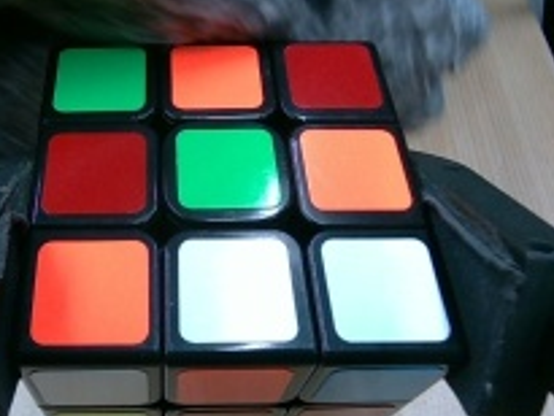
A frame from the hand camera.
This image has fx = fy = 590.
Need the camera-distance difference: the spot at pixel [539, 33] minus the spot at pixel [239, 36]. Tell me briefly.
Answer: 201 millimeters behind.
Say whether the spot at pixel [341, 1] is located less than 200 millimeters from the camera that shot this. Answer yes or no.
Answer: Yes.
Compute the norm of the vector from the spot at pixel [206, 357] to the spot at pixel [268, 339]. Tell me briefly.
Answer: Roughly 8 millimeters.
